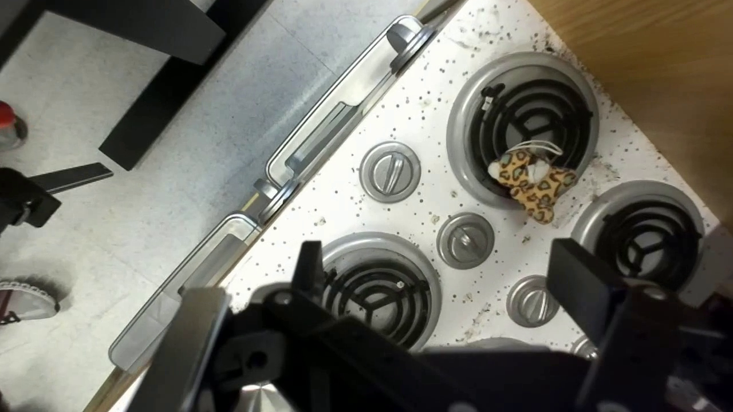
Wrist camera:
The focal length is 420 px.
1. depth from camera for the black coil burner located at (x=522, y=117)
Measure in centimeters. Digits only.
35.6
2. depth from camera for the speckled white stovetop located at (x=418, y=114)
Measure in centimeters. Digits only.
35.6
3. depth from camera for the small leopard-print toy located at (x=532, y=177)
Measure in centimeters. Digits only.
33.6
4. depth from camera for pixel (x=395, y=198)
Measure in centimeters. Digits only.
36.6
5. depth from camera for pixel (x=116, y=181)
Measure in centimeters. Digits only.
85.5
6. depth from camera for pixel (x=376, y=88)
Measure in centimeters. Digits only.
40.1
